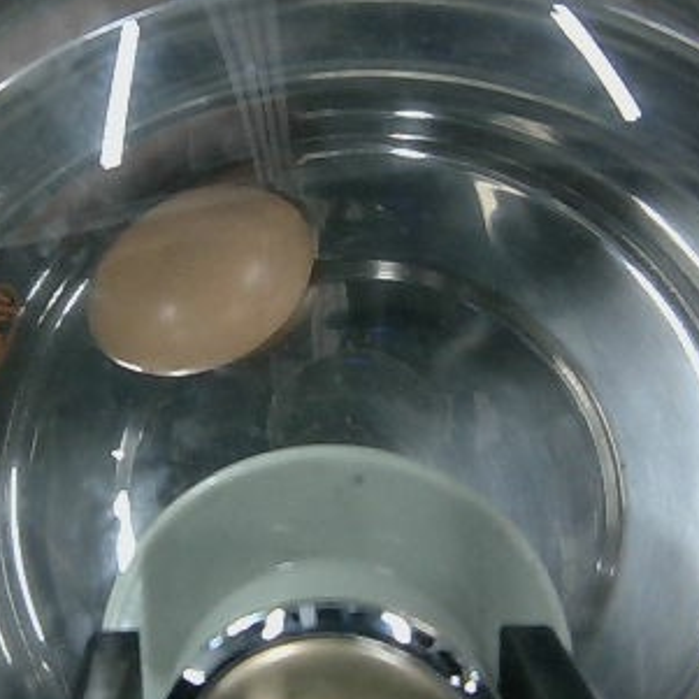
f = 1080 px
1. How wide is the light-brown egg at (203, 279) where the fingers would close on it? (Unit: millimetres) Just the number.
53
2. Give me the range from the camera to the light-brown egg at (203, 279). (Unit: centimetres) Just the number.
23.9
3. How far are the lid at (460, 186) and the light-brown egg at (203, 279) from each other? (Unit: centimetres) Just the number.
5.9
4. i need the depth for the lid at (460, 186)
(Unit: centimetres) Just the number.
22.7
